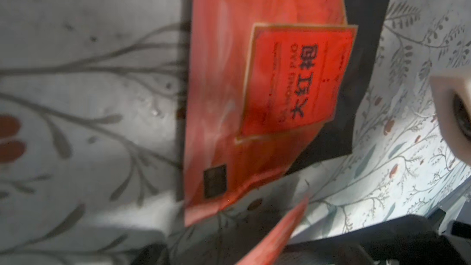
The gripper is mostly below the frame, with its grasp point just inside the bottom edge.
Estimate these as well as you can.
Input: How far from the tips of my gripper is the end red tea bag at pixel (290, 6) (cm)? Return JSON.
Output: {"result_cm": 7.7}
